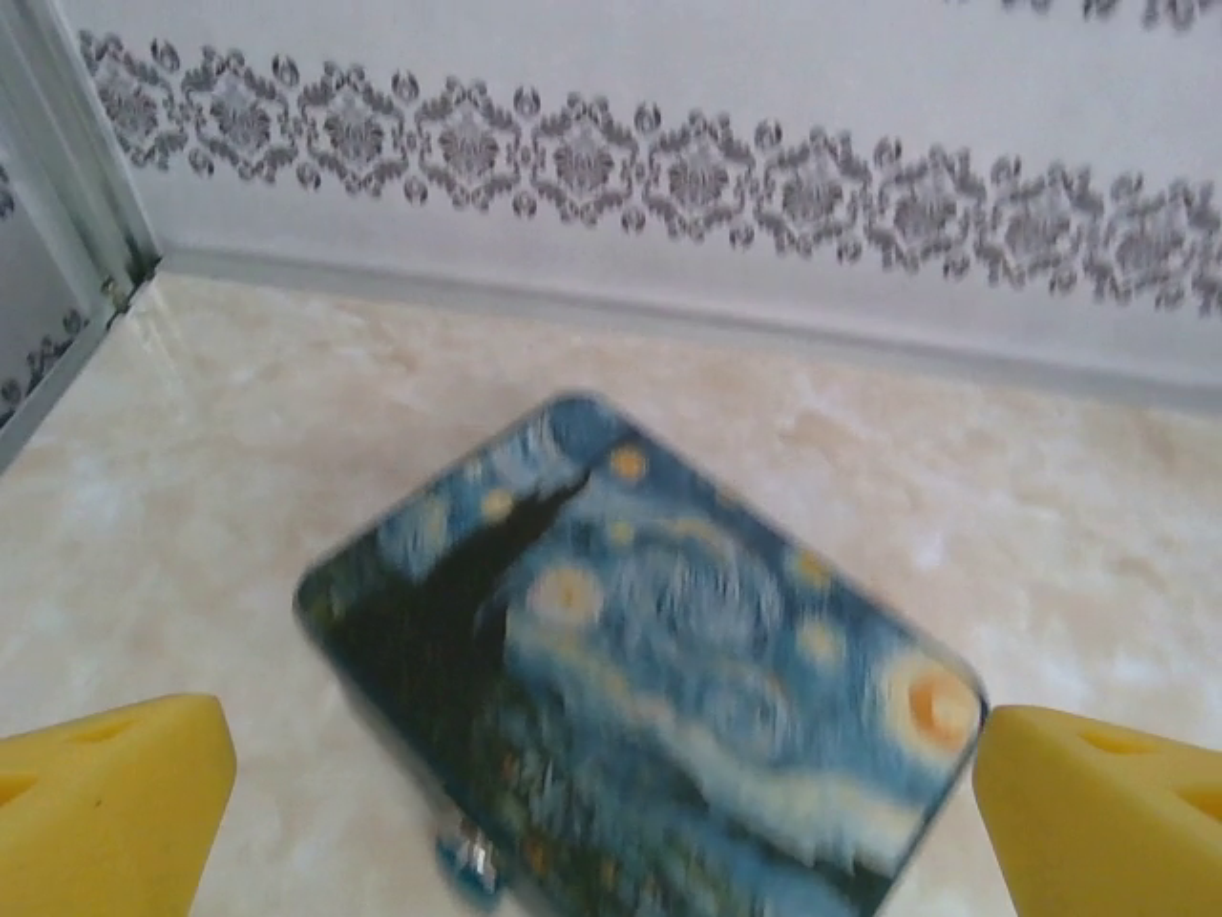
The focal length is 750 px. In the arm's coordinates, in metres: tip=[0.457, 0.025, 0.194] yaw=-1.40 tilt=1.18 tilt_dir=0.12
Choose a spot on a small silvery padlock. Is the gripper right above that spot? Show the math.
Small silvery padlock: pixel (464, 864)
Going straight down, the gripper lands at: (550, 913)
Offset right in the picture ≈ -0.025 m
Offset up in the picture ≈ 0.027 m
Picture right, in the arm's axes = (cos(yaw), sin(yaw)) = (cos(-1.40), sin(-1.40)) = (0.170, -0.985)
Picture up, in the arm's axes = (-sin(yaw), cos(yaw)) = (0.985, 0.170)
Move = offset right × picture right + offset up × picture up = -0.025 × (0.170, -0.985) + 0.027 × (0.985, 0.170) = (0.022, 0.029) m
Target = tip + move = (0.457, 0.025) + (0.022, 0.029) = (0.479, 0.054) m
Distance to move = √(0.022² + 0.029²) = 0.036 m
Lined up (within 0.02 m)? 0.036 ≥ 0.02, so no
